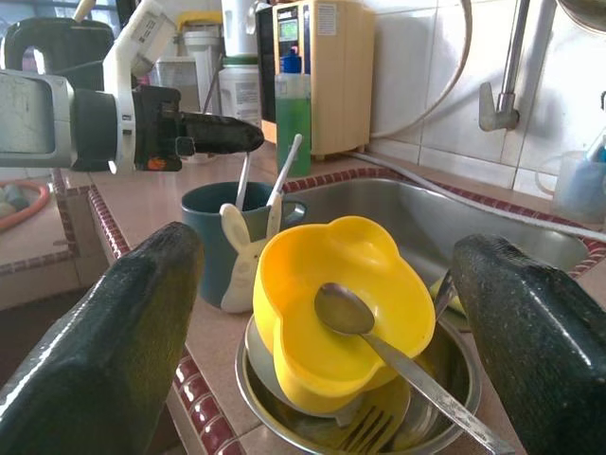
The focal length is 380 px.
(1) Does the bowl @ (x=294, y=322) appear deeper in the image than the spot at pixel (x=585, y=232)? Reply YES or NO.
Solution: NO
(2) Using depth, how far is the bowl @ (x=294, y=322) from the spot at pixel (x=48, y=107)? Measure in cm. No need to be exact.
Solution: 20 cm
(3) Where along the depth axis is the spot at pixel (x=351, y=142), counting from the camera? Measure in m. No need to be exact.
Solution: 0.78 m
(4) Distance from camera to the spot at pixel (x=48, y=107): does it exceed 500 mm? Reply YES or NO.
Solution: NO
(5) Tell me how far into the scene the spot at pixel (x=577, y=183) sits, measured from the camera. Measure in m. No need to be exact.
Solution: 0.48 m
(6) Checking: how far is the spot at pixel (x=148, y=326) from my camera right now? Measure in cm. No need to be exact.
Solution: 6 cm
